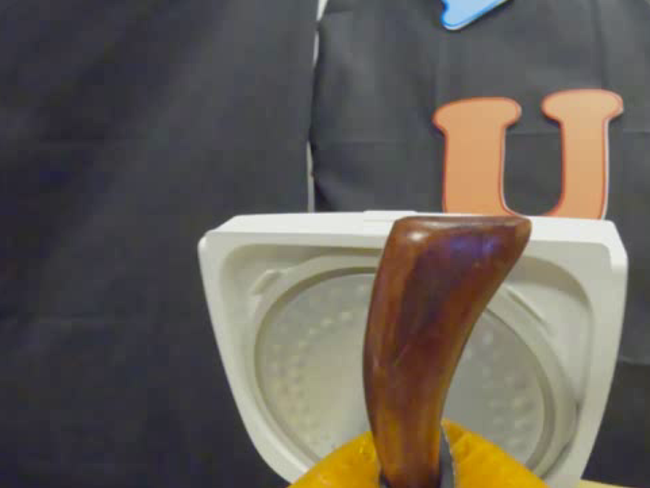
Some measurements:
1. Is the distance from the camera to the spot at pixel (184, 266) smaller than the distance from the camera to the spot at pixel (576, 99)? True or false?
False.
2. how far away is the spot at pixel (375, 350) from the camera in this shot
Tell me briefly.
Somewhere near 86 mm.
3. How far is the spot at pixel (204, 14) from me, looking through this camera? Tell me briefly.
Somewhere near 671 mm.
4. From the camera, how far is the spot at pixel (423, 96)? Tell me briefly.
Roughly 681 mm.
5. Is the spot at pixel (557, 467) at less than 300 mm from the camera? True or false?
True.
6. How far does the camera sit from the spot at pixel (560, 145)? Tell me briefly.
546 mm or so.
